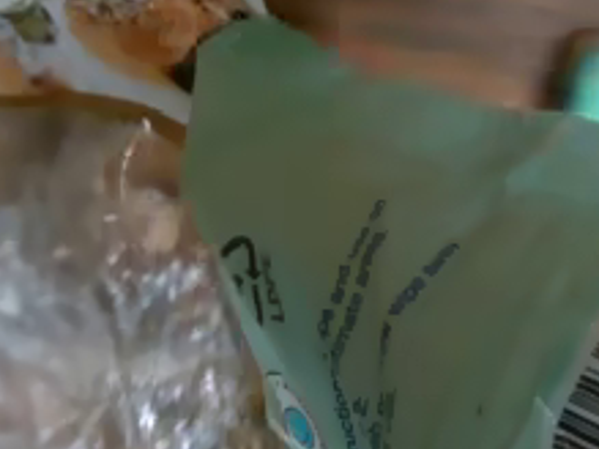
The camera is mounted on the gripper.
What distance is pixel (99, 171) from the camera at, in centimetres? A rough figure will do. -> Its depth is about 20 cm.
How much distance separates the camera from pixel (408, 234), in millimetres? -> It's about 85 mm away.
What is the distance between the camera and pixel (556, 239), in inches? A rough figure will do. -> Approximately 3 in.
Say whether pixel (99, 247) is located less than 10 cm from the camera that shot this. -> no
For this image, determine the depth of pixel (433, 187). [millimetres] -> Somewhere near 85 mm.
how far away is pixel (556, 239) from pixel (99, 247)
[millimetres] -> I'd say 147 mm.
